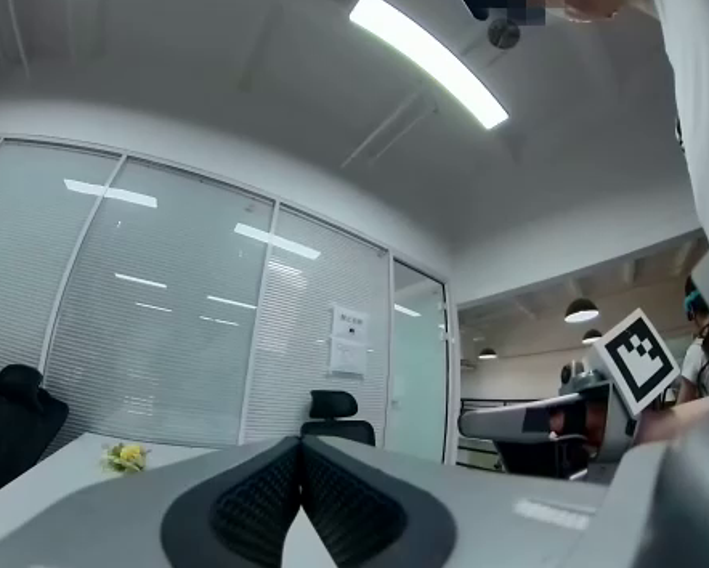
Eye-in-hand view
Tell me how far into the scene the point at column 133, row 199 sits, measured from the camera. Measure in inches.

Roughly 40.9 in from the viewpoint.

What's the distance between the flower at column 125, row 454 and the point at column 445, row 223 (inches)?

About 149.3 in, straight-line.

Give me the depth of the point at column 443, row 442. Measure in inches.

That's 84.7 in.

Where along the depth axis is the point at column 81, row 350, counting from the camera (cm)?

It's roughly 65.7 cm from the lens.

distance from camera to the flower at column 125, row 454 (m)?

Depth: 0.440 m.

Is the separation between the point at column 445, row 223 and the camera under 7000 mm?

yes

